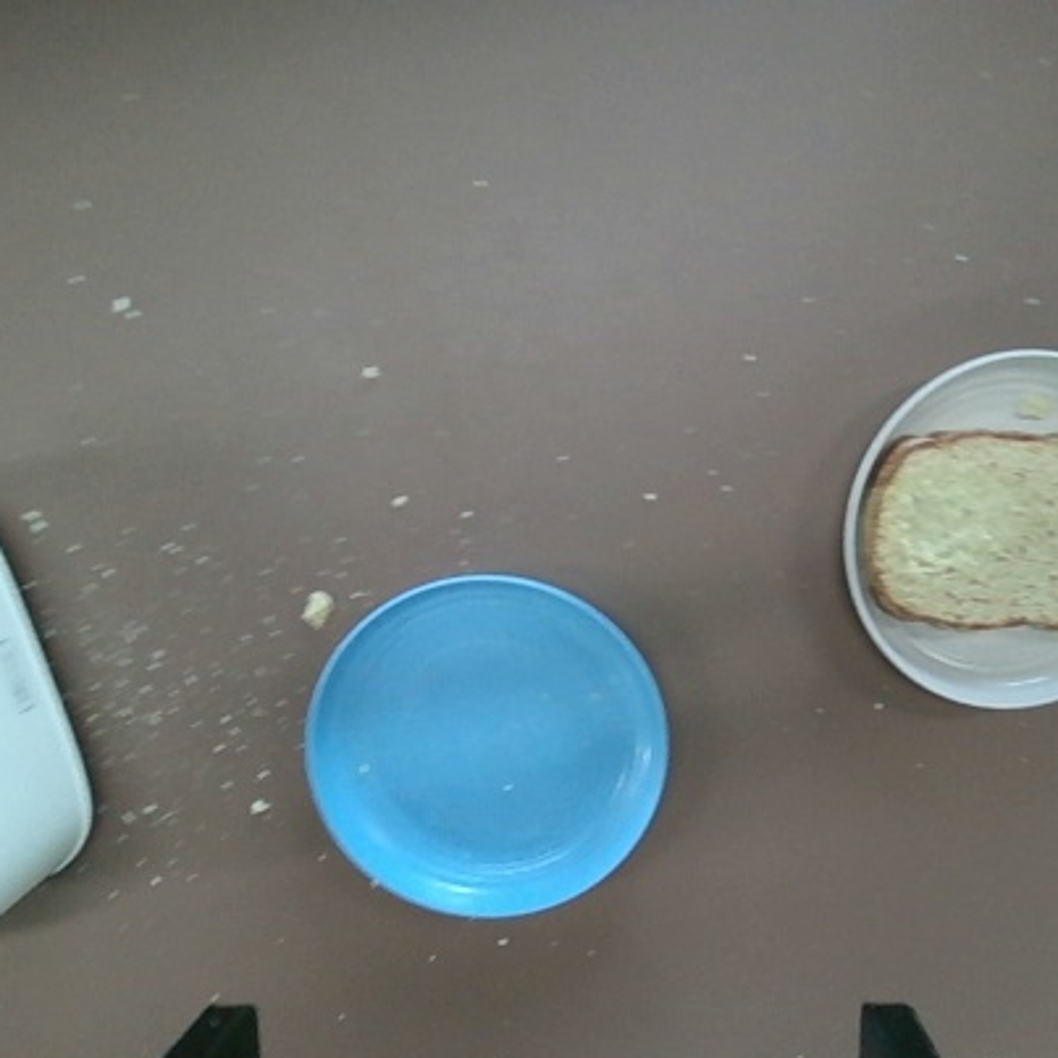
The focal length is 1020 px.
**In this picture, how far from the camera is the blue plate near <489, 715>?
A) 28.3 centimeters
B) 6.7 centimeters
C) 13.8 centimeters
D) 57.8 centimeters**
D

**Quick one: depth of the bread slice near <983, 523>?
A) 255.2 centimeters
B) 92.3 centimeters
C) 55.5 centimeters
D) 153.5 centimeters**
C

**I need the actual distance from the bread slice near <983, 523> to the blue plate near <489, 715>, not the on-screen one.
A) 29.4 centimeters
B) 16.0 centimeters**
A

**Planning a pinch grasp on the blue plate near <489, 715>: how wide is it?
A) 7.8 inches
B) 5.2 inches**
A

